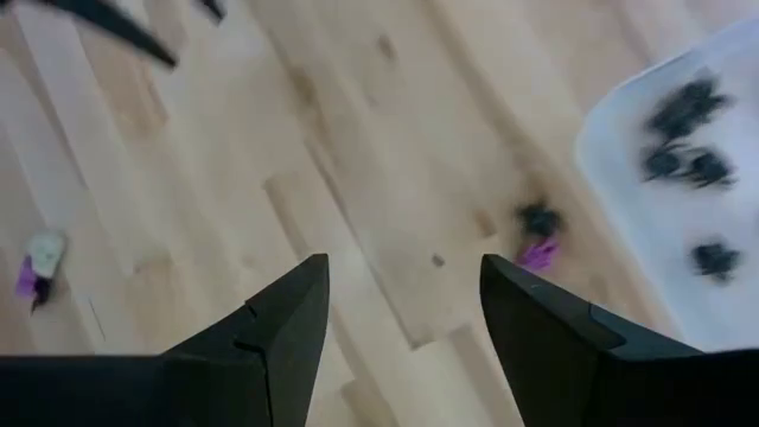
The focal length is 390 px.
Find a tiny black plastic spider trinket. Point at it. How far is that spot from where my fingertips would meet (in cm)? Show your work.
Where the fingertips would meet: pixel (412, 276), depth: about 10.9 cm
Tiny black plastic spider trinket: pixel (715, 259), depth: about 23.3 cm
Forward = object depth - fingertip depth = 23.3 - 10.9 = 12.4 cm
Right of the fingertips: about 19.7 cm
Down from the fingertips: about 1.1 cm
Distance = sqrt(forward^2 + right^2 + down^2) = sqrt(12.4^2 + 19.7^2 + 1.1^2) = 23.3 cm
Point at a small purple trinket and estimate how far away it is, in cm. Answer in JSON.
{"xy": [536, 259], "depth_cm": 24.2}
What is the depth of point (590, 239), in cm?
24.8
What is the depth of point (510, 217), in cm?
25.6
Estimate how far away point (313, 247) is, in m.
0.275
